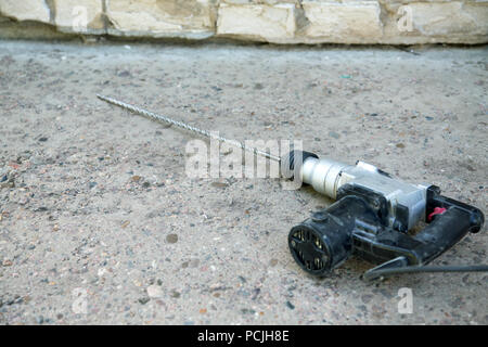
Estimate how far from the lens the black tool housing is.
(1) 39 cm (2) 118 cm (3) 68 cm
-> (2) 118 cm
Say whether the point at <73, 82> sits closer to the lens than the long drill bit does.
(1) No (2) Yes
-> (1) No
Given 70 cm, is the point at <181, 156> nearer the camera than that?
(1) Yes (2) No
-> (2) No
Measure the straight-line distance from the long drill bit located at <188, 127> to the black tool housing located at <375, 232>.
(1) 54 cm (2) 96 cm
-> (1) 54 cm
